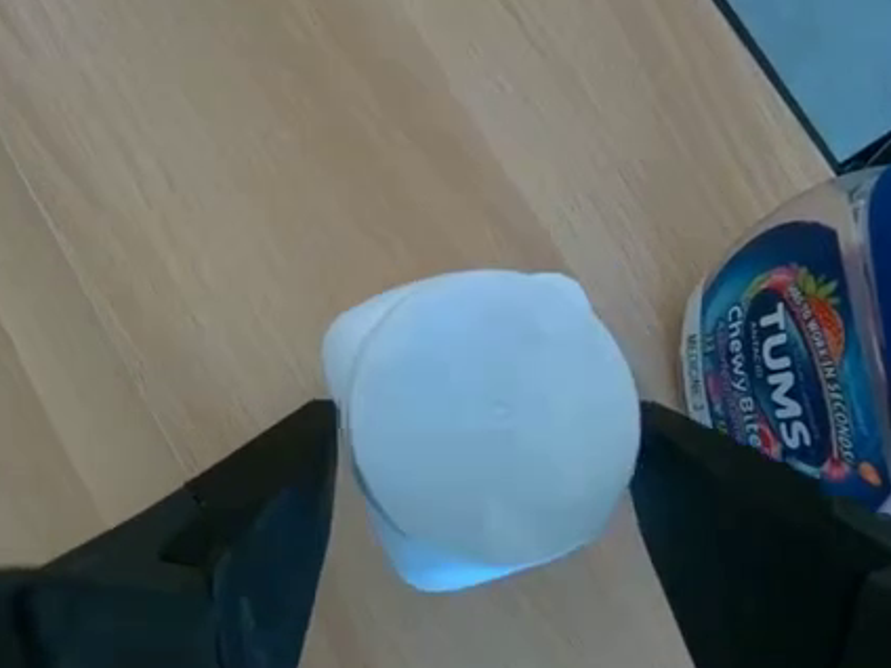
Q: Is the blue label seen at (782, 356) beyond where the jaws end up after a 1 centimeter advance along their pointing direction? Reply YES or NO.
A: YES.
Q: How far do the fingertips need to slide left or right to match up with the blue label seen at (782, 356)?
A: Right 6 centimeters.
